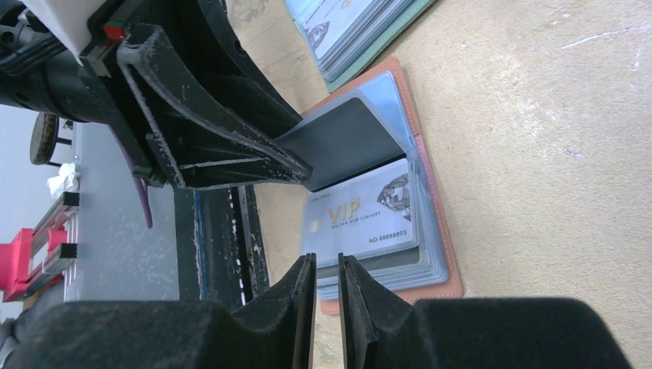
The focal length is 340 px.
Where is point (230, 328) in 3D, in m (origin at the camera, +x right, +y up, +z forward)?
(-0.011, -0.015, 0.036)

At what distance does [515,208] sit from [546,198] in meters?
0.015

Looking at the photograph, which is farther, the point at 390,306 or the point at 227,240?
the point at 227,240

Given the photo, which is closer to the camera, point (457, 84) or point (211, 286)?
point (457, 84)

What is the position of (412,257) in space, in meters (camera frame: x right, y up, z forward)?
(0.044, -0.037, 0.183)

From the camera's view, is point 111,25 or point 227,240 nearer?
point 111,25

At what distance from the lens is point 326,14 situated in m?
0.260

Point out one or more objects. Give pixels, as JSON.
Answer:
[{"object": "single clear leaf", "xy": [350, 145]}]

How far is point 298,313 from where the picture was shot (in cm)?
7.9

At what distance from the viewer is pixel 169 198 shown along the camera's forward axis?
420 mm

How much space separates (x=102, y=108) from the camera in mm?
156

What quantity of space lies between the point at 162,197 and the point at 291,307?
412 mm

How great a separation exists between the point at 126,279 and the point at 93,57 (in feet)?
1.434

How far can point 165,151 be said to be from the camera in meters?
0.179

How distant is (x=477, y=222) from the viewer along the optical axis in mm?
186

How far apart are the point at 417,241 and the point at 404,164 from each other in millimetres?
47

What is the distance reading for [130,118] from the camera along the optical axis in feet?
0.536

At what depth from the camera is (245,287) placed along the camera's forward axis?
31.1cm
